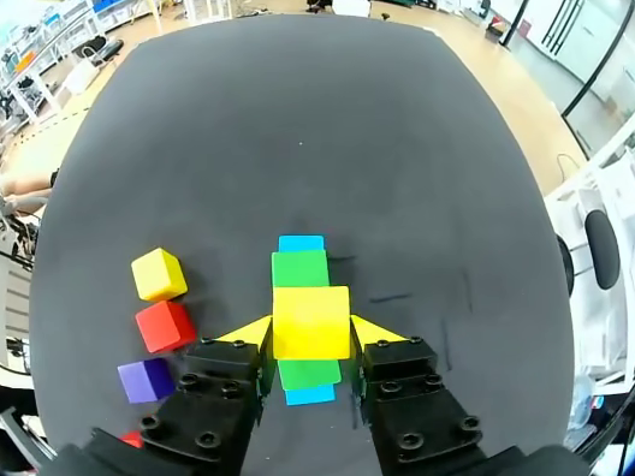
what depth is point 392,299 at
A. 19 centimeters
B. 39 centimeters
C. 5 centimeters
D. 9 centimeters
A
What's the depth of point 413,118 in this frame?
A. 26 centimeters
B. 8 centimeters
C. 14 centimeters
A
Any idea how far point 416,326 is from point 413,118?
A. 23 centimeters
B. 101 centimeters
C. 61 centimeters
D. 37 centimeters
A
